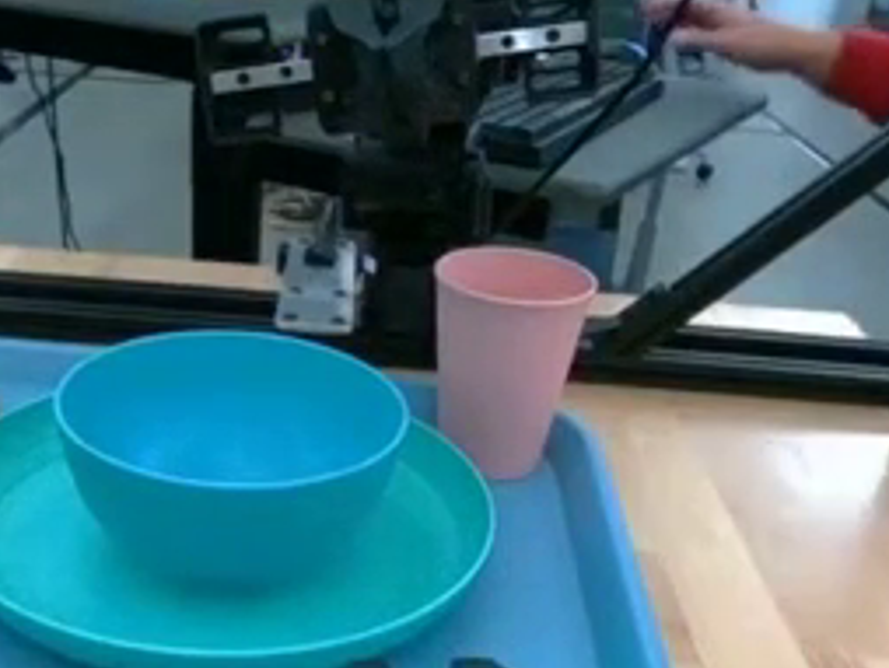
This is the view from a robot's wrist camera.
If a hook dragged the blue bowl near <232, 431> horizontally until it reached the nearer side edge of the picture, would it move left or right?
Left
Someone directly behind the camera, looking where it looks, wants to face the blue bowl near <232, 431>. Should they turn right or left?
Left
